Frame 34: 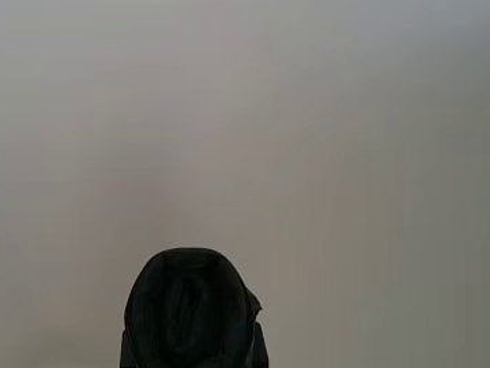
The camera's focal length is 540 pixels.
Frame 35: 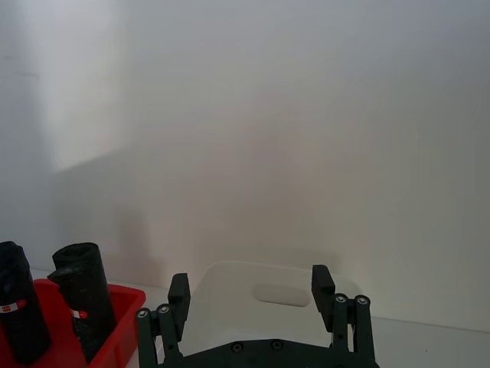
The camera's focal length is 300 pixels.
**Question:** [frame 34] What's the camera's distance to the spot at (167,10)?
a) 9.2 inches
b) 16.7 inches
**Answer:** b)

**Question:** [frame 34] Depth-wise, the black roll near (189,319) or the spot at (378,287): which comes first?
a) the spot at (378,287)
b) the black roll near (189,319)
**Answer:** b)

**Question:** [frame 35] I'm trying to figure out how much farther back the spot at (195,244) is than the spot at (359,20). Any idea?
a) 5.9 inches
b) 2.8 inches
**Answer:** a)

